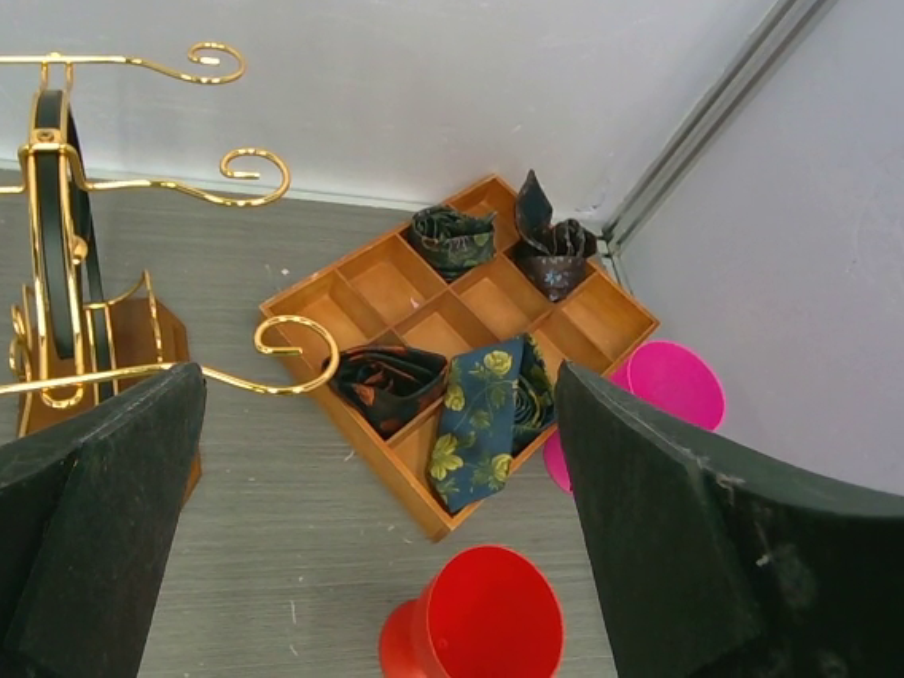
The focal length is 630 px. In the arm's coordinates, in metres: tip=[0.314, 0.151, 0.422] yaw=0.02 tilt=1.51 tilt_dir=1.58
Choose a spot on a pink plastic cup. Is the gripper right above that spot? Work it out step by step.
Pink plastic cup: pixel (666, 374)
Going straight down, the gripper lands at: (274, 641)
Gap right in the picture: about 0.296 m
Gap up in the picture: about 0.187 m
Picture right, in the arm's axes = (cos(yaw), sin(yaw)) = (cos(0.02), sin(0.02)) = (1.000, 0.020)
Picture up, in the arm's axes = (-sin(yaw), cos(yaw)) = (-0.020, 1.000)
Move = gap right * picture right + gap up * picture up = 0.296 * (1.000, 0.020) + 0.187 * (-0.020, 1.000) = (0.292, 0.193) m
New position = tip + move = (0.314, 0.151) + (0.292, 0.193) = (0.606, 0.344) m
Length of the move = sqrt(0.292^2 + 0.193^2) = 0.350 m
Lined up (within 0.02 m)? 0.350 >= 0.02, so no
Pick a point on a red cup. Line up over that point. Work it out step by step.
Red cup: pixel (487, 618)
Going straight down, the gripper lands at: (274, 641)
Gap right in the picture: about 0.139 m
Gap up in the picture: about 0.006 m
Picture right, in the arm's axes = (cos(yaw), sin(yaw)) = (cos(0.02), sin(0.02)) = (1.000, 0.020)
Picture up, in the arm's axes = (-sin(yaw), cos(yaw)) = (-0.020, 1.000)
Move = gap right * picture right + gap up * picture up = 0.139 * (1.000, 0.020) + 0.006 * (-0.020, 1.000) = (0.139, 0.009) m
New position = tip + move = (0.314, 0.151) + (0.139, 0.009) = (0.453, 0.160) m
Length of the move = sqrt(0.139^2 + 0.009^2) = 0.139 m
Lined up to begin with (within 0.02 m)? 0.139 >= 0.02, so no
